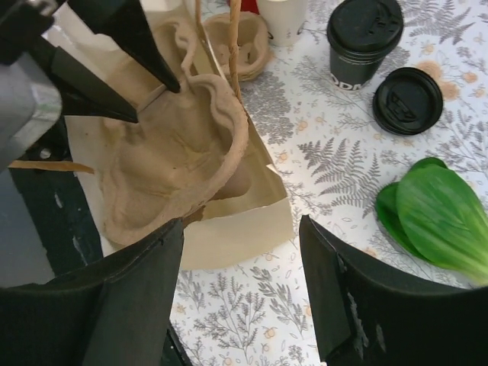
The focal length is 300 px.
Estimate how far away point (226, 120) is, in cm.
16.7
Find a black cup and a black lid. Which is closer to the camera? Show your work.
Black cup: pixel (364, 28), depth ≈ 35.5 cm
Black lid: pixel (407, 101), depth ≈ 41.8 cm
Compare the depths: 35.5 < 41.8
Closer to the camera: black cup
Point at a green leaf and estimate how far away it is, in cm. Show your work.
Location: (443, 217)
Edges: (442, 167), (442, 267)
Size in pixels = 267 - 167 = 100 px
True size ≈ 11.7 cm
Depth = focal length * true size / size in pixels = 300 * 11.7 / 100 = 35.1 cm
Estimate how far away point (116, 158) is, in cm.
20.7
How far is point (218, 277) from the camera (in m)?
0.43
